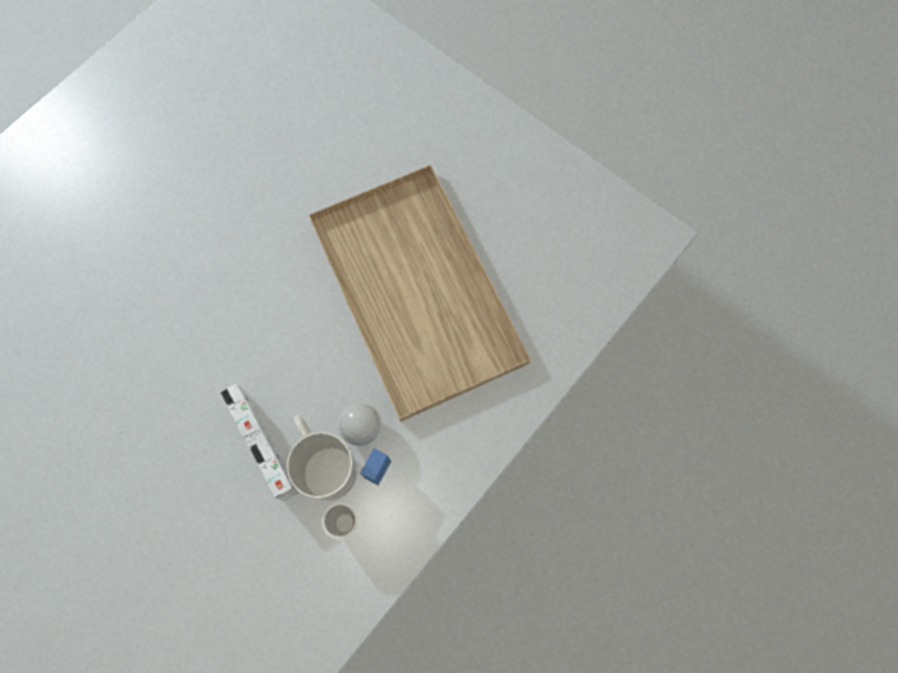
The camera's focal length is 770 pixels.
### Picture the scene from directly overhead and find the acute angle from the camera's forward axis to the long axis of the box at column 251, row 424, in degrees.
30

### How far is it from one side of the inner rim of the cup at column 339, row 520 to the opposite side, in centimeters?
4

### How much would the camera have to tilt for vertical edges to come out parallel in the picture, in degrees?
73

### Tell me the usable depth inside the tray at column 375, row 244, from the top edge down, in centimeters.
2

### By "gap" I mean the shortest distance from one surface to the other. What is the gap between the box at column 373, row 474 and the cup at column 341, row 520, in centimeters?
4

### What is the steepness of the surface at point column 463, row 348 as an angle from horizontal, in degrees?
0

